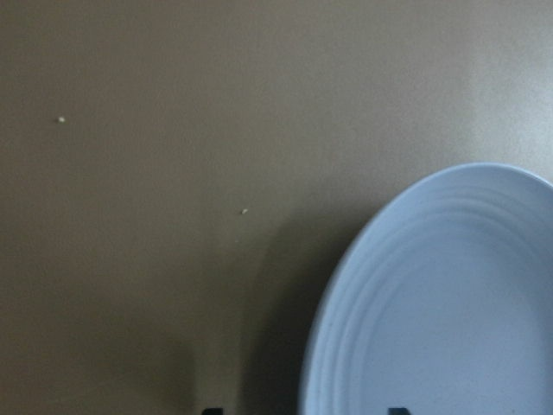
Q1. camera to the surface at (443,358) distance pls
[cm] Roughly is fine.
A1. 21 cm

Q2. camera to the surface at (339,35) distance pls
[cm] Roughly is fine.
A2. 21 cm

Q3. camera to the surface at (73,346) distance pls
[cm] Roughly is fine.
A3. 14 cm

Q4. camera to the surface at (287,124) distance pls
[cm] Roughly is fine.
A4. 19 cm

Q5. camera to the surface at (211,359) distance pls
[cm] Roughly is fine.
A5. 16 cm

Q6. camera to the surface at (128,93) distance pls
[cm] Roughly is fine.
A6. 16 cm

